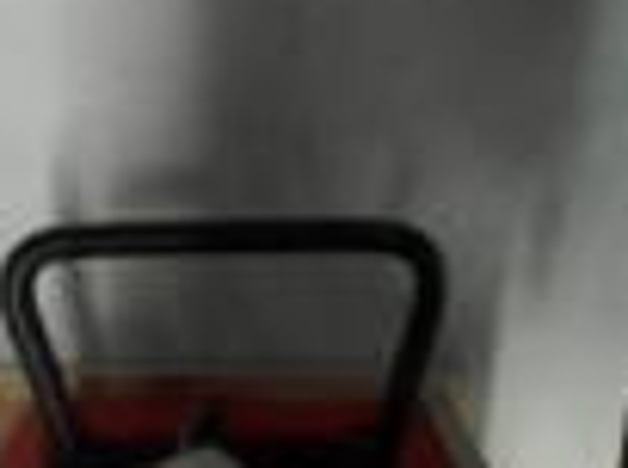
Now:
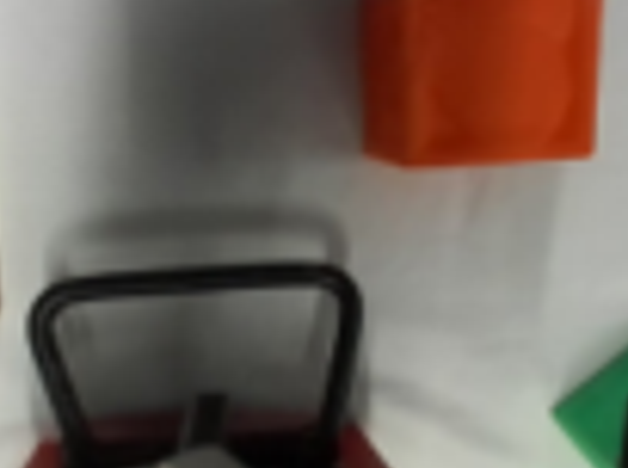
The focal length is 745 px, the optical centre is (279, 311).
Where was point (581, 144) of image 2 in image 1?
out of view
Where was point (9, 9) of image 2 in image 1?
out of view
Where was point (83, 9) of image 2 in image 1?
out of view
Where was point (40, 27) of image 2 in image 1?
out of view
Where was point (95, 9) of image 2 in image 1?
out of view
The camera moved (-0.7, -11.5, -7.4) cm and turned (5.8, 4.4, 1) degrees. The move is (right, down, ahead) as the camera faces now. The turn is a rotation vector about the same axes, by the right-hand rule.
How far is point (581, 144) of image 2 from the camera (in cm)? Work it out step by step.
Same point in image 1: out of view, so can't triangulate
Estimated depth: about 21.3 cm
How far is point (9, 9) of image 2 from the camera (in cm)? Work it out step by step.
Same point in image 1: out of view, so can't triangulate
Estimated depth: about 23.7 cm
